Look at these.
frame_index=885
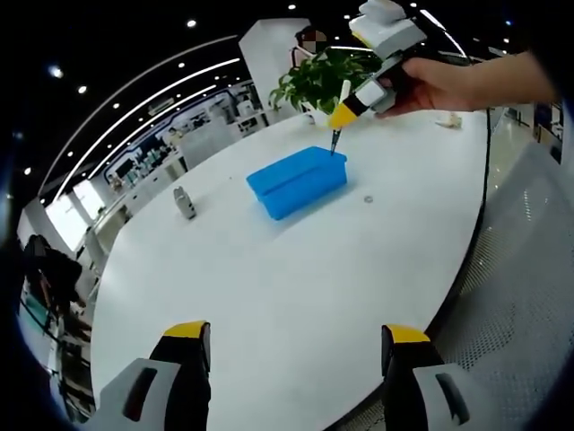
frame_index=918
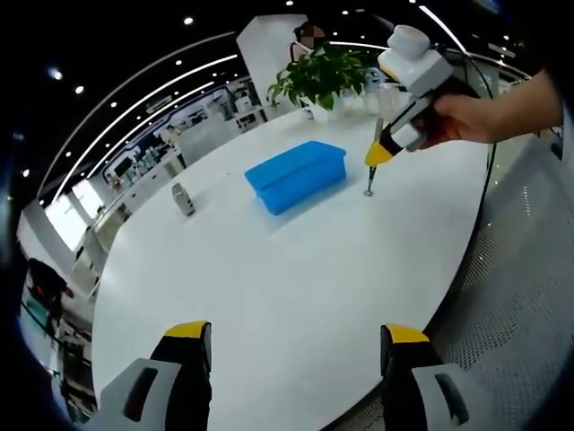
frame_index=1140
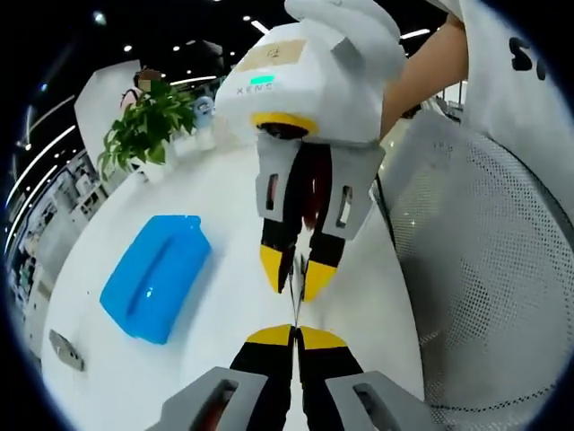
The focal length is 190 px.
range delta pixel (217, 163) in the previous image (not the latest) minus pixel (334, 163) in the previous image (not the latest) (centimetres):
37
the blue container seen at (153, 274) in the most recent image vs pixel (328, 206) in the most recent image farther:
blue container seen at (153, 274) in the most recent image
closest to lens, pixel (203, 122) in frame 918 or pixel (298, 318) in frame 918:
pixel (298, 318) in frame 918
